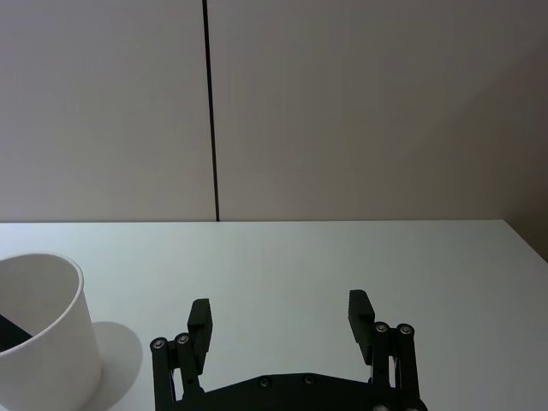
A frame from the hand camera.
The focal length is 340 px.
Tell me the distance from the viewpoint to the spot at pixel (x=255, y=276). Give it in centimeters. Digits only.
43.6
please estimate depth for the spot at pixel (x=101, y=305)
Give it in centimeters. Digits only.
39.0
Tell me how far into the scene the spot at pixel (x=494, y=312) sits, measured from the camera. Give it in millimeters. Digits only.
425
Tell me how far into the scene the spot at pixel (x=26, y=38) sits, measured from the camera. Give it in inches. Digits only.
13.4
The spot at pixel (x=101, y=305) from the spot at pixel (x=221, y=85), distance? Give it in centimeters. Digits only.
29.0
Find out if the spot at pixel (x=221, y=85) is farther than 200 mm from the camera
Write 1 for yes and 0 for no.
1
